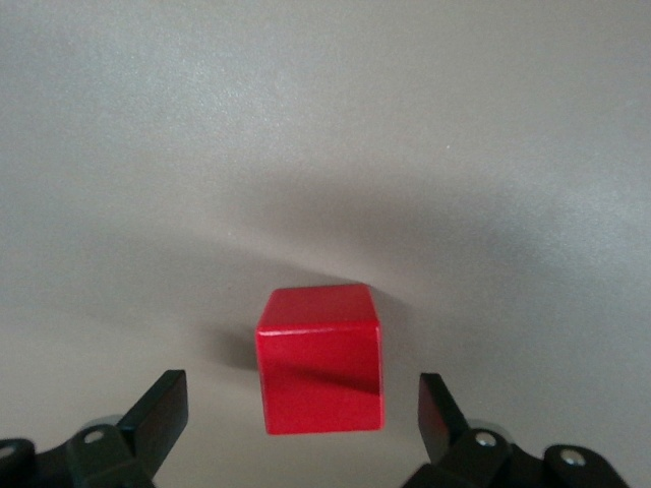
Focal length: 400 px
**For a two-finger grasp, how wide is the red block, in centimetres? Format: JSON**
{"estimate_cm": 4.7}

**Say the depth of the red block. Report lengths in centimetres. Format: JSON**
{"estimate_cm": 14.9}

